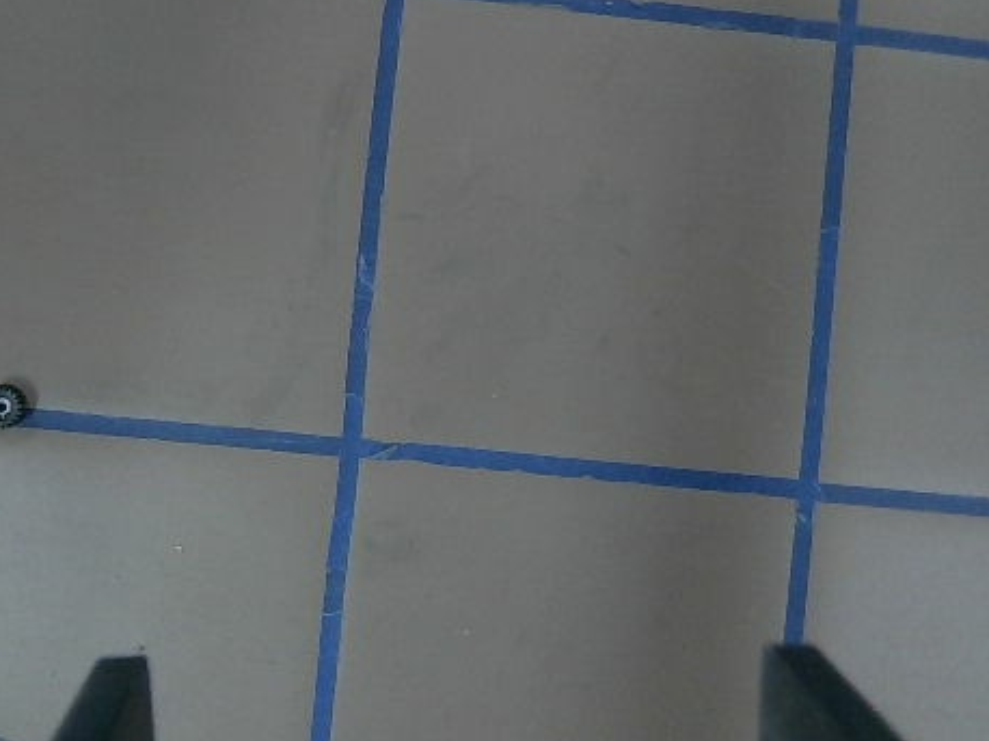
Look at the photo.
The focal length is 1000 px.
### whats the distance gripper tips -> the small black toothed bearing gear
389 millimeters

